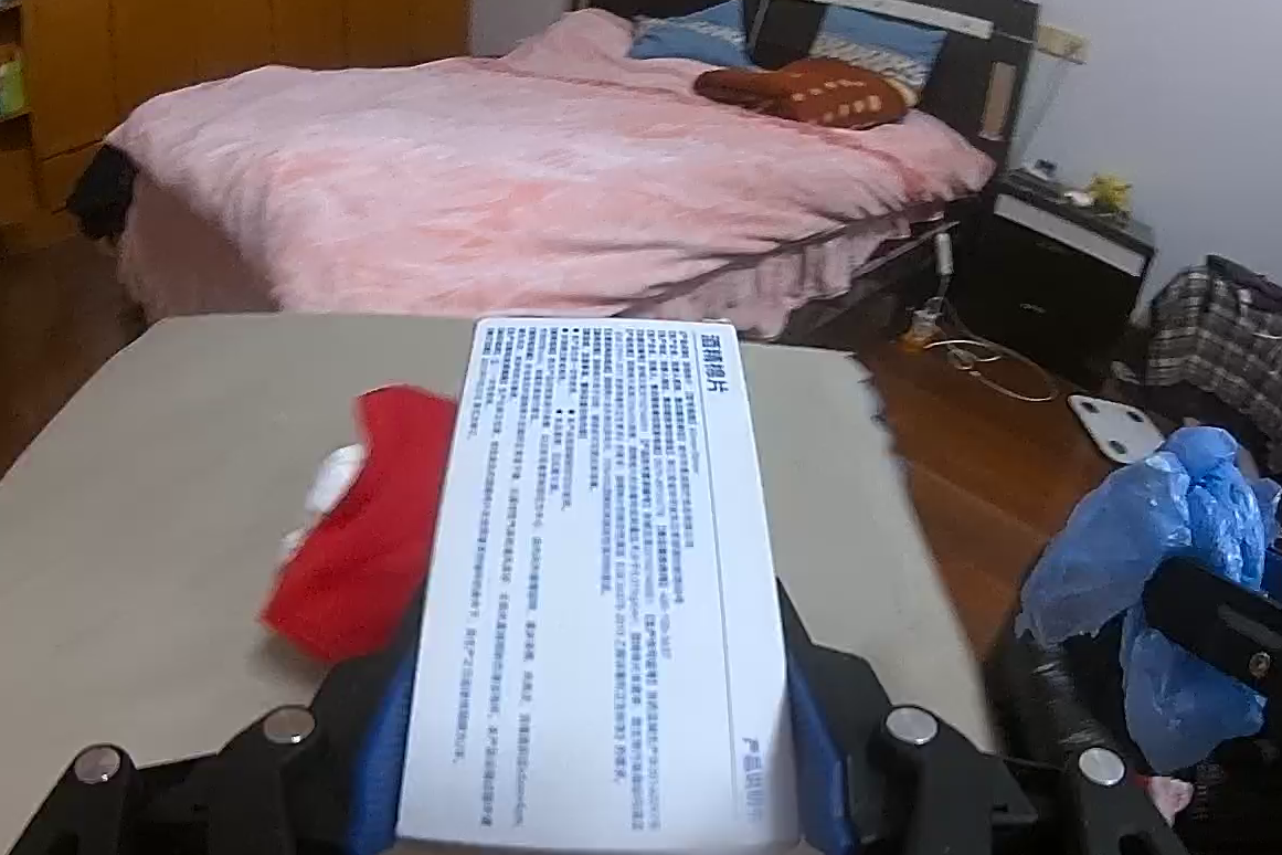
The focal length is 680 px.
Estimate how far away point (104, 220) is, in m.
1.353
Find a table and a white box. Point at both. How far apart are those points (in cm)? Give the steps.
Table: pixel (77, 644), depth ~ 23.8 cm
White box: pixel (596, 579), depth ~ 10.1 cm
Gap in the image plane ~ 25.8 cm
Depth gap = 23.8 - 10.1 = 13.7 cm
Straight-line distance = sqrt(gap in the image plane**2 + depth gap**2) = sqrt(25.8**2 + 13.7**2) = 29.2 cm
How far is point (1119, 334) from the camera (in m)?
1.434
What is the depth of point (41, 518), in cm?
29.6
